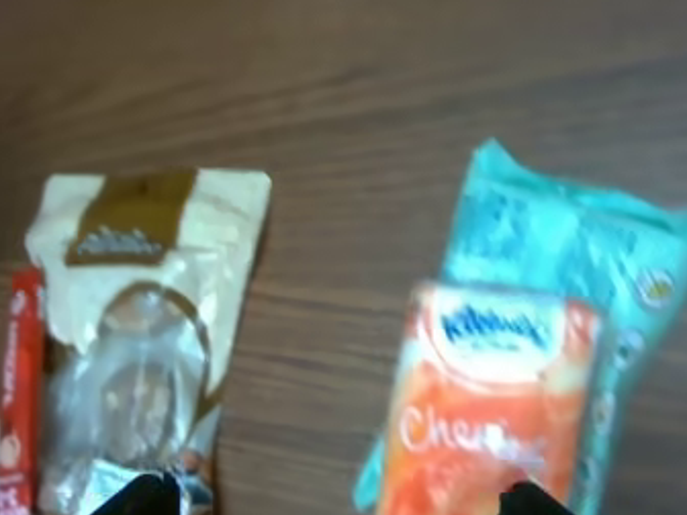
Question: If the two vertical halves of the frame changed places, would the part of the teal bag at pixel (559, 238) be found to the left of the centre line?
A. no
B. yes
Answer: B.

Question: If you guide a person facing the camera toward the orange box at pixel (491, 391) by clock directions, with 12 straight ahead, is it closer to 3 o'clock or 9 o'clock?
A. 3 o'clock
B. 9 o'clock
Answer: B.

